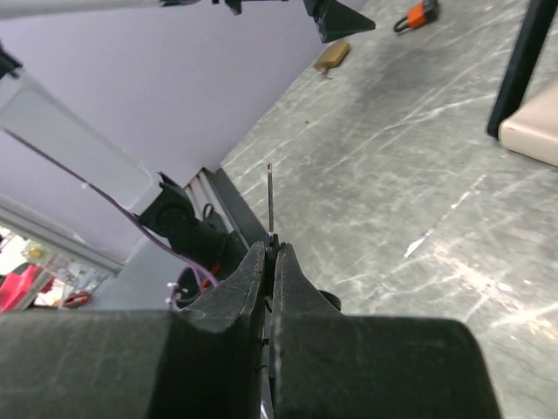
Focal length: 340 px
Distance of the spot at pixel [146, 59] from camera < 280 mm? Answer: No.
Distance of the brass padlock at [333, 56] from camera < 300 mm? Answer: No.
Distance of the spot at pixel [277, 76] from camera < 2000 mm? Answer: Yes.
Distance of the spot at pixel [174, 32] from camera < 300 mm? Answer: No.
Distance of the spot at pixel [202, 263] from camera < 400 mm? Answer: No.
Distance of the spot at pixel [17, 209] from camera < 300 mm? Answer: No.
